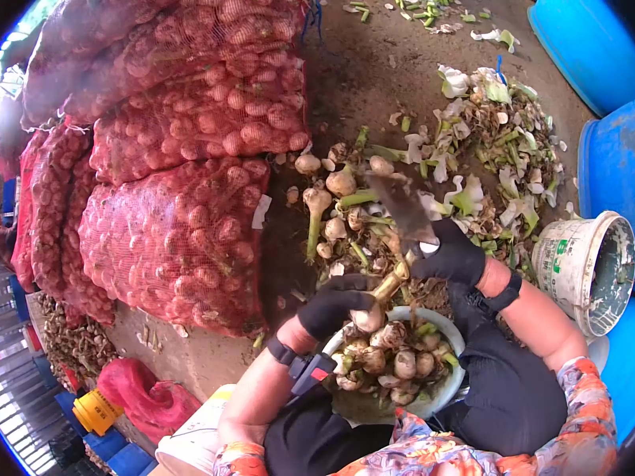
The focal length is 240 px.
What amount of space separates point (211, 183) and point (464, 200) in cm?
51.9

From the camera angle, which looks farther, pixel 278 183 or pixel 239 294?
pixel 278 183

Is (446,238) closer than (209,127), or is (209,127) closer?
(446,238)

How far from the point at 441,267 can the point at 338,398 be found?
1.483 ft

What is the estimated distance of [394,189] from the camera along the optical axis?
207 mm

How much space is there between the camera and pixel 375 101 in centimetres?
51.3

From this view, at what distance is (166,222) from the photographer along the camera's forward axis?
0.414 meters

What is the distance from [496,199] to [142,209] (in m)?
0.824

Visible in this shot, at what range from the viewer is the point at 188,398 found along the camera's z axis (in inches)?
26.74

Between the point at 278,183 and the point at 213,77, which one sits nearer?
the point at 213,77

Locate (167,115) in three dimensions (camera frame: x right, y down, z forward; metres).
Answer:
(-0.335, -0.276, 0.415)

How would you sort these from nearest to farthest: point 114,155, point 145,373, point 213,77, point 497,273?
point 497,273 → point 213,77 → point 114,155 → point 145,373

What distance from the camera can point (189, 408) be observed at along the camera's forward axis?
653 millimetres

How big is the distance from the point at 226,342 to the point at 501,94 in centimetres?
95.4

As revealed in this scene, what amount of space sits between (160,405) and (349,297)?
908 mm

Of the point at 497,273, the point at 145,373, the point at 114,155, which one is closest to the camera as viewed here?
the point at 497,273

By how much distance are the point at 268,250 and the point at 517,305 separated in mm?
507

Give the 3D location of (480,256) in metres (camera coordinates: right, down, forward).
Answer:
(0.198, 0.021, 0.246)

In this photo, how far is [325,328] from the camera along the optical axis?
0.992 ft

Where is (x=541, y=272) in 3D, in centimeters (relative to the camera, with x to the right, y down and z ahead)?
(52.4, 7.8, 38.2)

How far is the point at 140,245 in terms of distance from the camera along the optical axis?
17.18 inches

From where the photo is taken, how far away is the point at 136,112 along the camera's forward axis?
409 mm

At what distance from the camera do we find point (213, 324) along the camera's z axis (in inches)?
19.97
